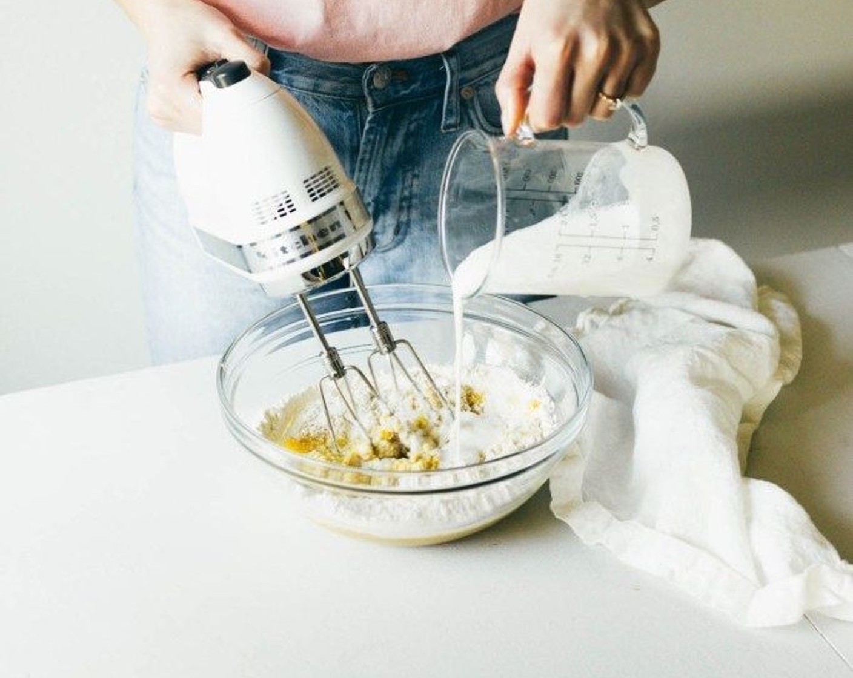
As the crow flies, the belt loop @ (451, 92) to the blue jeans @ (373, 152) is 8.0 centimeters.
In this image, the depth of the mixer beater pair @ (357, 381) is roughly 111.3 centimeters.
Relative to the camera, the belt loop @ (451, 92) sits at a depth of 124.2 centimeters.
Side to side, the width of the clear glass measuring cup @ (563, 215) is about 9.8 centimeters.
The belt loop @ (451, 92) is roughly 1.1 centimeters across.
